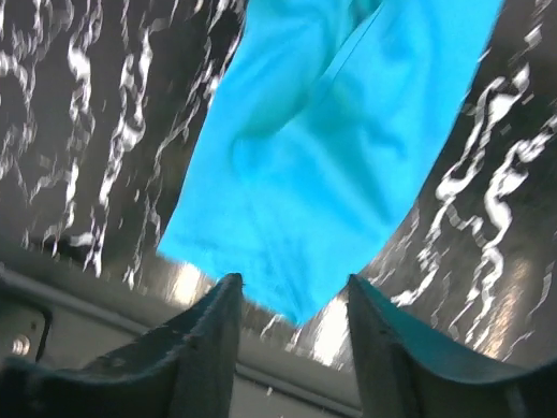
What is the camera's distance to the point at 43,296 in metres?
0.401

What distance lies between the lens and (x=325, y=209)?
1.144 ft

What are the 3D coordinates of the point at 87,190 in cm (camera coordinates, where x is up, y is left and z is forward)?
(1.6, 17.5, 39.3)

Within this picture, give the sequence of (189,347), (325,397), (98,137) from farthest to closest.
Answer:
1. (98,137)
2. (325,397)
3. (189,347)

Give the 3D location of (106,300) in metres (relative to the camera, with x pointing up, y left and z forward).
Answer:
(-0.085, 0.160, 0.393)

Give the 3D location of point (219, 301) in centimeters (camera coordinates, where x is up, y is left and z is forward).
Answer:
(-2.5, 1.6, 11.4)

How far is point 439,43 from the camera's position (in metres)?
0.341

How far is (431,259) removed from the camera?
0.350 metres

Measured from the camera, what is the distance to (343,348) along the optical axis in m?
0.364

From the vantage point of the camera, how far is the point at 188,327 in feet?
0.313

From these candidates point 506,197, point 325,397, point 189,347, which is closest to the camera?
point 189,347

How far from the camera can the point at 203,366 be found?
8.4cm

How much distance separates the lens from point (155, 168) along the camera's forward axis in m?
0.383

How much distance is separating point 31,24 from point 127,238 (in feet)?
0.694

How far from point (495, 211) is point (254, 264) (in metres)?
0.207

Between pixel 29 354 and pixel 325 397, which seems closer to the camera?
pixel 325 397

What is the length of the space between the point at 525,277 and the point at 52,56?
1.506ft

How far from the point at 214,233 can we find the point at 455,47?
0.252m

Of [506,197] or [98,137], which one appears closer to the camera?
[506,197]

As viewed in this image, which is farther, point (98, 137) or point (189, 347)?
point (98, 137)

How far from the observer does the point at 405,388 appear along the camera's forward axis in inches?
2.51

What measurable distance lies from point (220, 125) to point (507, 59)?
24.2 cm

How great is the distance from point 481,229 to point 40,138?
401 millimetres
